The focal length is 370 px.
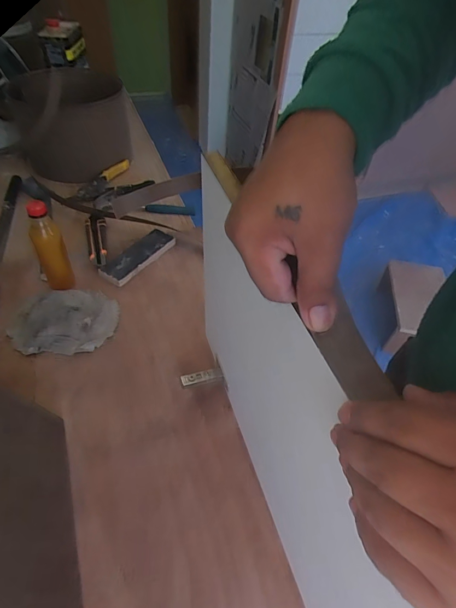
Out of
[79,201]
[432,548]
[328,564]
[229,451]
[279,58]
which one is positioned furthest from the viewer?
[279,58]

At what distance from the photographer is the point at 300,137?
211mm

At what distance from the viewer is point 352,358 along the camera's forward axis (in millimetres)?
232

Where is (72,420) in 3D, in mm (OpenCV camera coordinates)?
(-233, 175, 550)

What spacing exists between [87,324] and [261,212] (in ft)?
1.70

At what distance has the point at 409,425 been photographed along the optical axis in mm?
160

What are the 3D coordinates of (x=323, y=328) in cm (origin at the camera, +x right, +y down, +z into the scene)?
(6.1, 1.6, 23.6)

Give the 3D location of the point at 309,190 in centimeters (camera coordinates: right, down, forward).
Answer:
(4.5, -6.2, 20.1)

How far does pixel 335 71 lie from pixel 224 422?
47.4 centimetres

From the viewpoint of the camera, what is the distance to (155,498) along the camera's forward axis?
485 mm

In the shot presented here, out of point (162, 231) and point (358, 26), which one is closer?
point (358, 26)

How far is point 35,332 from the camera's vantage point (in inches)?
24.93

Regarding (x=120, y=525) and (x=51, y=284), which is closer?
(x=120, y=525)

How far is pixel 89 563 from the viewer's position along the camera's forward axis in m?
0.43

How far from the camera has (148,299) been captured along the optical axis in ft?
2.33

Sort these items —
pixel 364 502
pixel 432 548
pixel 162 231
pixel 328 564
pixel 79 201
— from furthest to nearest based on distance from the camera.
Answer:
pixel 79 201 → pixel 162 231 → pixel 328 564 → pixel 364 502 → pixel 432 548

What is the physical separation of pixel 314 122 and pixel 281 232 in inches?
2.57

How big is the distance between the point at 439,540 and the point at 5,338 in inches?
27.10

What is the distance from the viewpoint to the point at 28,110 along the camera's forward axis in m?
0.96

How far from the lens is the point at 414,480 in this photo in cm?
15.0

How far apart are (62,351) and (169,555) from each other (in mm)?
356

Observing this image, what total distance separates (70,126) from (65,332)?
69.7cm

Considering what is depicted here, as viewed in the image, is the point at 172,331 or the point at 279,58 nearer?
the point at 172,331
